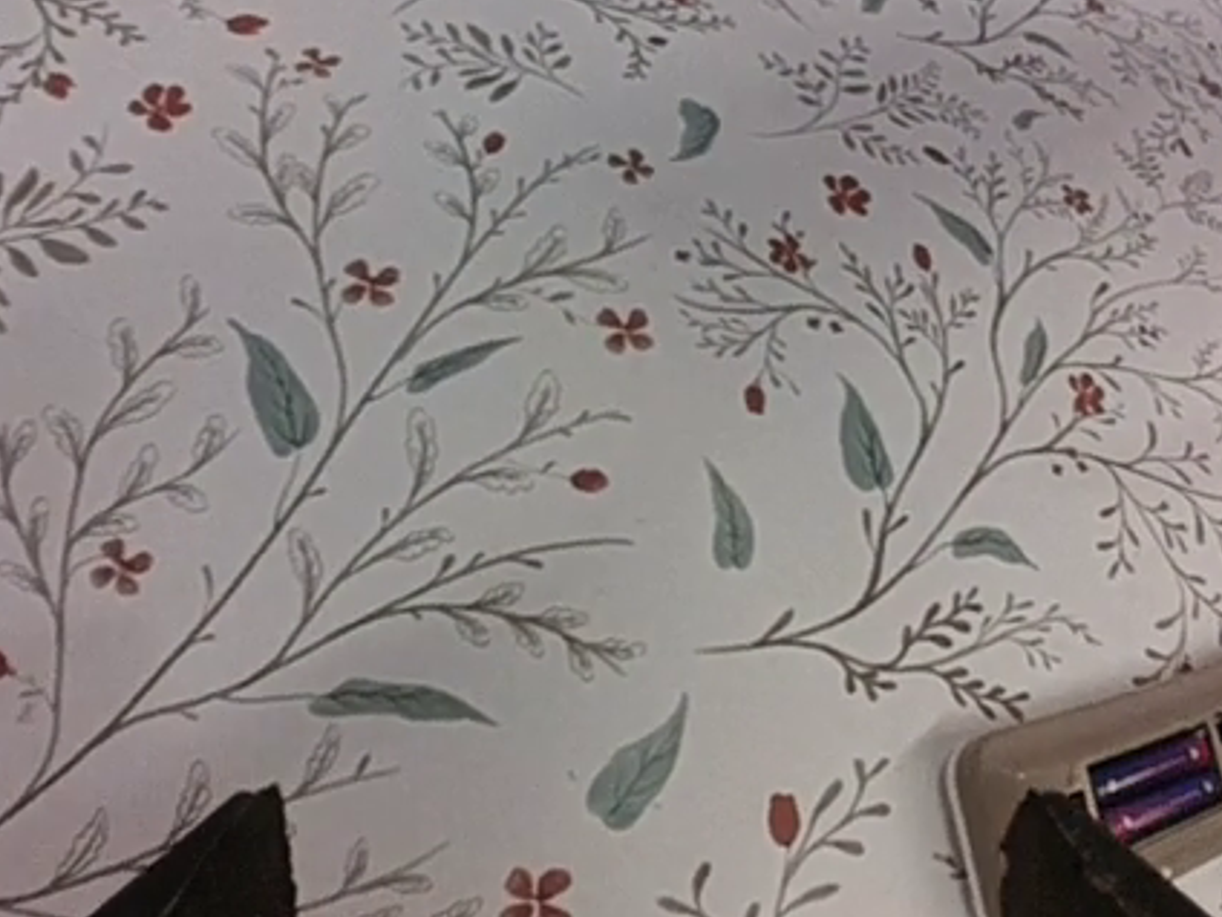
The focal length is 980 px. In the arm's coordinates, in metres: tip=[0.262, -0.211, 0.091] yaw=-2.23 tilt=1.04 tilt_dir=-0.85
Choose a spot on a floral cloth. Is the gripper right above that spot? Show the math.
Floral cloth: pixel (543, 269)
Spot straight below the gripper: (502, 878)
Gap right in the image ≈ 0.002 m
Gap up in the image ≈ 0.142 m
Image right, in the arm's axes = (cos(yaw), sin(yaw)) = (cos(-2.23), sin(-2.23)) = (-0.612, -0.790)
Image up, in the arm's axes = (-sin(yaw), cos(yaw)) = (0.790, -0.612)
Move = gap right · image right + gap up · image up = 0.002 · (-0.612, -0.790) + 0.142 · (0.790, -0.612) = (0.111, -0.088) m
Target = tip + move = (0.262, -0.211) + (0.111, -0.088) = (0.373, -0.299) m
Distance to move = √(0.111² + (-0.088)²) = 0.142 m
Lined up (within 0.02 m)? 0.142 ≥ 0.02, so no
